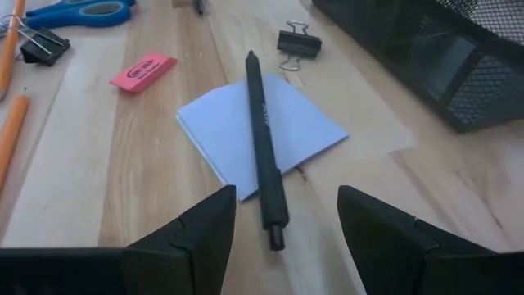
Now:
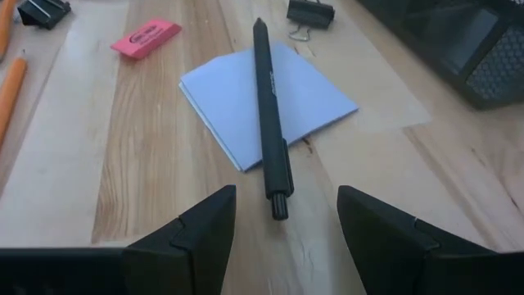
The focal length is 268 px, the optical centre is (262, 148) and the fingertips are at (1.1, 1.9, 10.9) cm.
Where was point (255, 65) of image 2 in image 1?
[249, 97]
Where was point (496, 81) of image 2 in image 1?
[474, 107]
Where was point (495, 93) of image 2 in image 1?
[474, 118]
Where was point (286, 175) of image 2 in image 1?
[281, 205]
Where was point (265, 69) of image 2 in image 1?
[258, 101]
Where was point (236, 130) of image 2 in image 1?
[232, 161]
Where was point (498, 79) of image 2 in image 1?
[475, 104]
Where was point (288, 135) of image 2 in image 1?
[281, 164]
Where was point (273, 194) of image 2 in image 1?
[269, 225]
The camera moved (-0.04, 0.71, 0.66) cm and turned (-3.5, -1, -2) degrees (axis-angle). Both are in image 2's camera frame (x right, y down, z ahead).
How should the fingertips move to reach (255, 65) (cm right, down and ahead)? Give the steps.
In image 1: (249, 97)
Lens distortion: small
Corrected for the turn = (249, 97) rotated by (3.5, 1, 2) degrees = (256, 80)
Shift in y = 80 - 65 = 15 px
Pixels from centre = 80 - 148 = -68 px
Depth = (focal length * move down - pixels from centre * move ahead) / shift = (268 * 0.71 - (-68) * 0.66) / 15 = (190.28 - (-44.88)) / 15 = 235.16 / 15 = 15.7 cm
Right of the camera = (x - centre x) * depth / focal length = (255 - 262) * 15.7 / 268 = -0.4 cm
Down from the camera = (y - centre y) * depth / focal length = (65 - 148) * 15.7 / 268 = -4.9 cm
Offset = (right, down, depth) - fingertips = (-0.4, -4.9, 15.7) - (1.1, 1.9, 10.9) = (-1.5, -6.8, 4.8) cm
Between the fingers? no
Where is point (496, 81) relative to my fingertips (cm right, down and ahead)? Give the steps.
In image 1: (474, 107)
Lens distortion: small
Corrected for the turn = (474, 107) rotated by (3.5, 1, 2) degrees = (486, 97)
Shift in y = 97 - 81 = 16 px
Pixels from centre = 97 - 148 = -51 px
Depth = (focal length * move down - pixels from centre * move ahead) / shift = (268 * 0.71 - (-51) * 0.66) / 16 = (190.28 - (-33.66)) / 16 = 223.94 / 16 = 14.0 cm
Right of the camera: about 12.4 cm
Down from the camera: about -3.5 cm
Offset = (right, down, depth) - fingertips = (12.4, -3.5, 14.0) - (1.1, 1.9, 10.9) = (11.3, -5.4, 3.1) cm
Between the fingers? no
